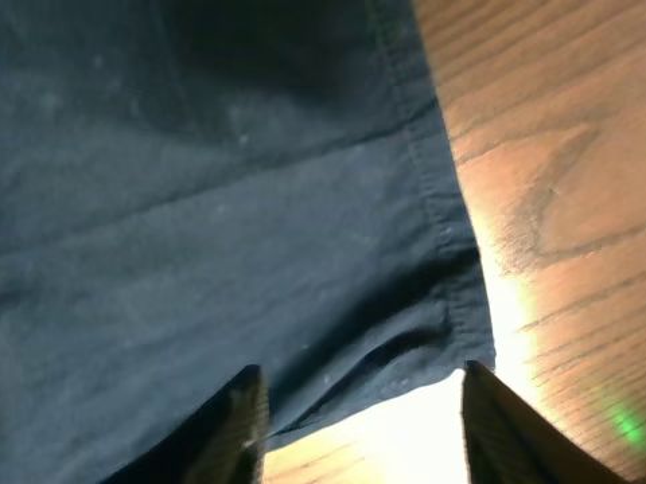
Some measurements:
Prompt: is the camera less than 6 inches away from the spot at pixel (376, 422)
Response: no

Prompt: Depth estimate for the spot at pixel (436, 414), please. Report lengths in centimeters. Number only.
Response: 19.7

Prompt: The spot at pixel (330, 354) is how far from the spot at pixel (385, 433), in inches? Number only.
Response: 2.1

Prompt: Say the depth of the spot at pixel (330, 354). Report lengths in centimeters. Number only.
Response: 18.1

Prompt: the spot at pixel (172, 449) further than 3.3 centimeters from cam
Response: yes

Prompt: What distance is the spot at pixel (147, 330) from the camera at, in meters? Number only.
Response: 0.177

